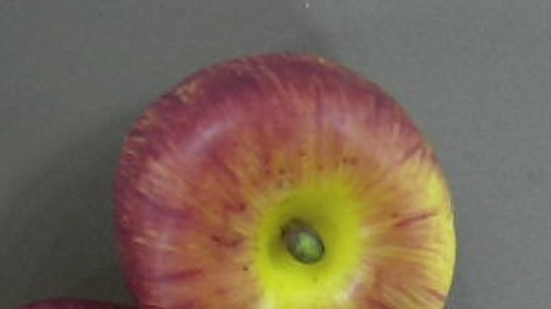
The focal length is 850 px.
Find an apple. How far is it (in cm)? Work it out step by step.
Position in the image: (282, 202)
Opposite edges: (116, 185), (452, 238)
Apparent span = √((452 − 116)² + (238 − 185)²) = 340 px
Actual span ≈ 6.3 cm
Distance = focal length × actual span / apparent span = 850 × 6.3 / 340 = 15.8 cm
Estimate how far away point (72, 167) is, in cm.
21.5
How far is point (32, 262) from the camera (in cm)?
21.6
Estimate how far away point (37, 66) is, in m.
0.212
